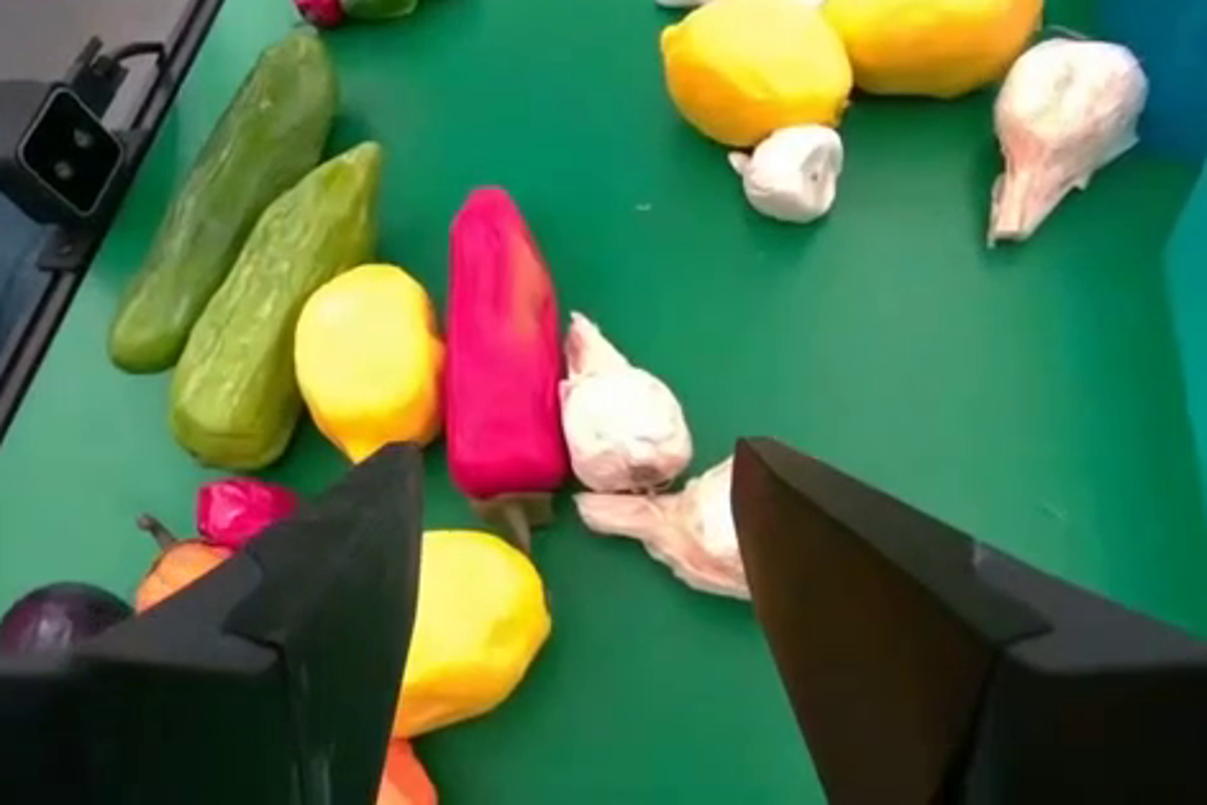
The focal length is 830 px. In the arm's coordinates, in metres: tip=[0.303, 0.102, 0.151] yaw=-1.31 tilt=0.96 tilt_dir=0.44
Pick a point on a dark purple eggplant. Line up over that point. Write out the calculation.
Dark purple eggplant: at (60, 614)
Going straight down, the gripper lands at: (654, 697)
Offset right in the picture ≈ -0.166 m
Offset up in the picture ≈ 0.022 m
Picture right, in the arm's axes = (cos(yaw), sin(yaw)) = (cos(-1.31), sin(-1.31)) = (0.258, -0.966)
Picture up, in the arm's axes = (-sin(yaw), cos(yaw)) = (0.966, 0.258)
Move = offset right * picture right + offset up * picture up = -0.166 * (0.258, -0.966) + 0.022 * (0.966, 0.258) = (-0.022, 0.166) m
Goal = tip + move = (0.303, 0.102) + (-0.022, 0.166) = (0.281, 0.268) m
Length of the move = sqrt((-0.022)^2 + 0.166^2) = 0.167 m
Lined up already (within 0.02 m)? 0.167 >= 0.02, so no
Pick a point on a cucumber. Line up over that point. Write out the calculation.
Cucumber: at (265, 147)
Going straight down, the gripper lands at: (654, 697)
Offset right in the picture ≈ -0.126 m
Offset up in the picture ≈ 0.196 m
Picture right, in the arm's axes = (cos(yaw), sin(yaw)) = (cos(-1.31), sin(-1.31)) = (0.258, -0.966)
Picture up, in the arm's axes = (-sin(yaw), cos(yaw)) = (0.966, 0.258)
Move = offset right * picture right + offset up * picture up = -0.126 * (0.258, -0.966) + 0.196 * (0.966, 0.258) = (0.157, 0.172) m
Goal = tip + move = (0.303, 0.102) + (0.157, 0.172) = (0.460, 0.274) m
Length of the move = sqrt(0.157^2 + 0.172^2) = 0.233 m
Lined up already (within 0.02 m)? 0.233 >= 0.02, so no
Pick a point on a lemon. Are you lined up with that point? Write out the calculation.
Lemon: at (759, 78)
Going straight down, the gripper lands at: (654, 697)
Offset right in the picture ≈ 0.057 m
Offset up in the picture ≈ 0.184 m
Picture right, in the arm's axes = (cos(yaw), sin(yaw)) = (cos(-1.31), sin(-1.31)) = (0.258, -0.966)
Picture up, in the arm's axes = (-sin(yaw), cos(yaw)) = (0.966, 0.258)
Move = offset right * picture right + offset up * picture up = 0.057 * (0.258, -0.966) + 0.184 * (0.966, 0.258) = (0.192, -0.008) m
Goal = tip + move = (0.303, 0.102) + (0.192, -0.008) = (0.495, 0.094) m
Length of the move = sqrt(0.192^2 + (-0.008)^2) = 0.192 m
Lined up (within 0.02 m)? 0.192 >= 0.02, so no
